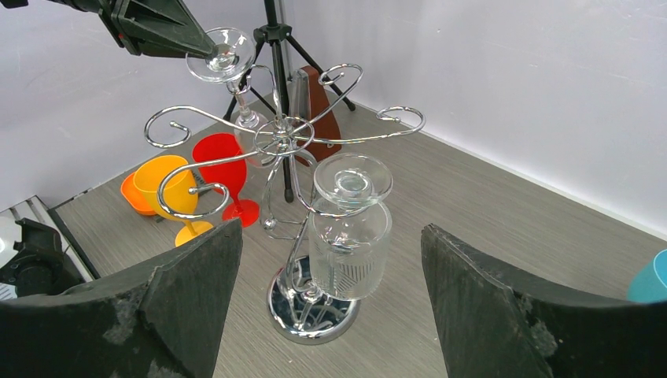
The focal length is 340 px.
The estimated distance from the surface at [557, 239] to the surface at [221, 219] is 0.63 metres.
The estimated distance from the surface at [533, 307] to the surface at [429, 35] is 0.76 metres.
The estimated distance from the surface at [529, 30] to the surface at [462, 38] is 0.12 metres.
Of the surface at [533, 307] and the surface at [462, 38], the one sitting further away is the surface at [462, 38].
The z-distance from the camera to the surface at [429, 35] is 0.72 metres.
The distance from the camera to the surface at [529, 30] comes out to 0.59 metres.
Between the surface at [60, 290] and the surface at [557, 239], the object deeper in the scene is the surface at [557, 239].
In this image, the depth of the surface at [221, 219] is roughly 0.67 metres.
